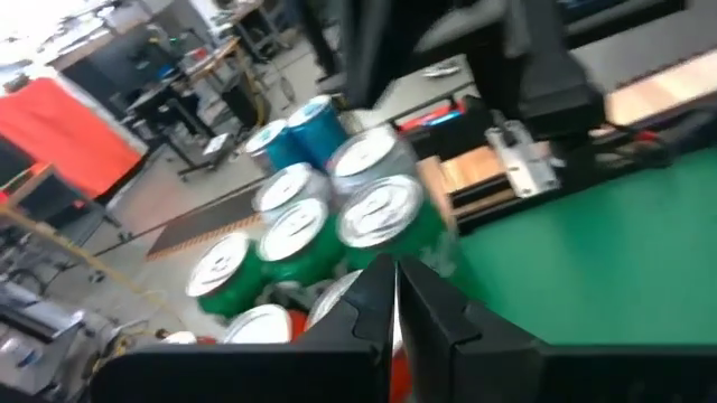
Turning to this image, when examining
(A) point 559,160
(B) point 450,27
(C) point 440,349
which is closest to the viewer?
(C) point 440,349

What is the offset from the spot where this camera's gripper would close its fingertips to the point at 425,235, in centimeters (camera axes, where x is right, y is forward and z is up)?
(2.5, 9.1, 0.2)

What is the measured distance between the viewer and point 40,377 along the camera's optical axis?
2394 mm

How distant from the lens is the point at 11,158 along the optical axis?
3.479 metres

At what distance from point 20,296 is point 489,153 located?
3.382m

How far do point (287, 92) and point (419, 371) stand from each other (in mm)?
4335

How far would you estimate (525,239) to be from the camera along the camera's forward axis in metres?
0.470

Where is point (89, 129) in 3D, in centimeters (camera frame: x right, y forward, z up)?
(-324.3, 426.7, 89.7)

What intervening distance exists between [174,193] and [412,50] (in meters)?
4.313

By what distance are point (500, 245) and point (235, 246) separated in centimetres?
35.4

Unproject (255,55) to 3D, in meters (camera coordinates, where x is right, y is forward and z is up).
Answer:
(-1.343, 4.586, 1.898)

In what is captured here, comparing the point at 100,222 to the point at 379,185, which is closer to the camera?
the point at 379,185

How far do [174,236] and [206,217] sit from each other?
370 mm

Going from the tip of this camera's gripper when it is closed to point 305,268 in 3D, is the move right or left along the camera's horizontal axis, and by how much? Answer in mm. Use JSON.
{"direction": "left", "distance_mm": 46}

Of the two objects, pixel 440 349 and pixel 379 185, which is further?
pixel 379 185

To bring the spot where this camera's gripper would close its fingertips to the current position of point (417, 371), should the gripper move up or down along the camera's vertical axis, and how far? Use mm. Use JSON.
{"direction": "down", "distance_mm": 18}

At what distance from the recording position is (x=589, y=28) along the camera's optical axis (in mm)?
635

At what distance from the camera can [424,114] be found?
1.688 metres

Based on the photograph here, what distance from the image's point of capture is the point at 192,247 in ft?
9.403

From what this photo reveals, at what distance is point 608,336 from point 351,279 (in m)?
0.309

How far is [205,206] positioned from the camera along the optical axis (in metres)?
3.291

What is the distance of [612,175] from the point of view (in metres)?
0.463

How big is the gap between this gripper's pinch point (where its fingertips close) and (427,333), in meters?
0.038

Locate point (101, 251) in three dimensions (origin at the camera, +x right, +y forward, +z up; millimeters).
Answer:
(-2757, 3802, -494)

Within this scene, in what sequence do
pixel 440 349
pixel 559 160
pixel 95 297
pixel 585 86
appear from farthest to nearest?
pixel 95 297
pixel 559 160
pixel 585 86
pixel 440 349

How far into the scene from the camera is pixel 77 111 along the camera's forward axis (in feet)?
13.834
